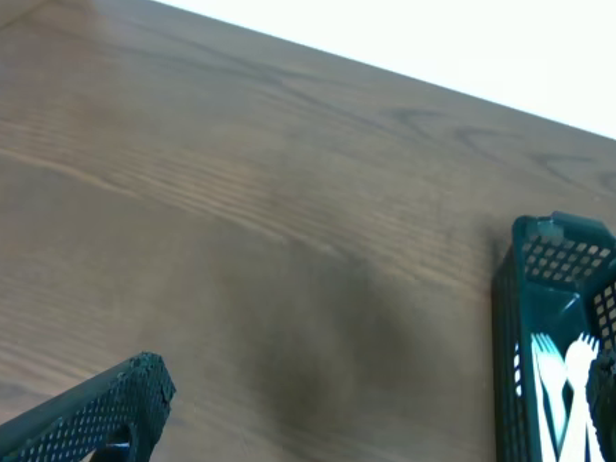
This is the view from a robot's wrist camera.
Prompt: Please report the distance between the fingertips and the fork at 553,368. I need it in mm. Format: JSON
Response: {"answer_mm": 363}

